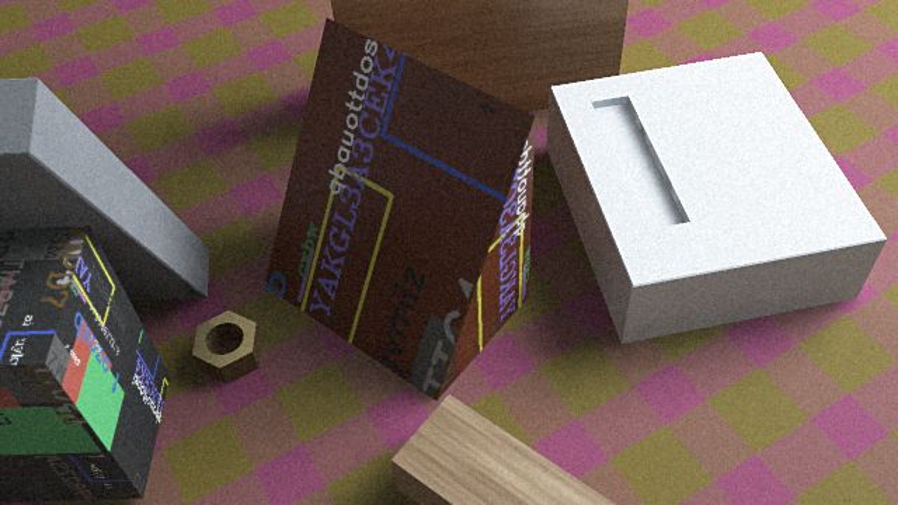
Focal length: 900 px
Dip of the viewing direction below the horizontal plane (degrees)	51°
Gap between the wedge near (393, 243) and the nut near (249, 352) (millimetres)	17 millimetres
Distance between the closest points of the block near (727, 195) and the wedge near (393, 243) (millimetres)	25 millimetres
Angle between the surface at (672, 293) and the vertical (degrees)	0°
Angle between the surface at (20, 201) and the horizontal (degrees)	67°
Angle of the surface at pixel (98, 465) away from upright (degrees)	0°
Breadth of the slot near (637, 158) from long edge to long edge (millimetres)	14 millimetres
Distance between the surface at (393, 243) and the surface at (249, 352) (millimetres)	58 millimetres
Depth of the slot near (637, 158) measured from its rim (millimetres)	4 millimetres
